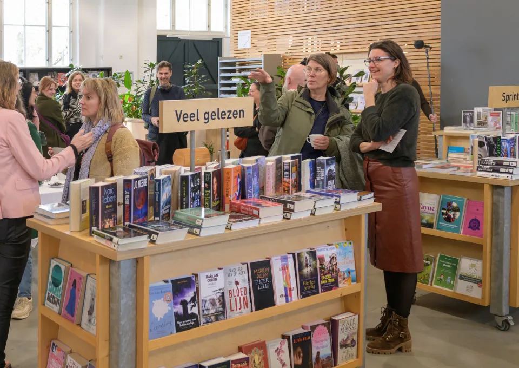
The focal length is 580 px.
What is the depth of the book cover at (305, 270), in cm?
297.5
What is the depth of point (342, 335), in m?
3.19
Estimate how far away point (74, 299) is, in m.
2.56
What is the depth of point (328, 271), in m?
3.08
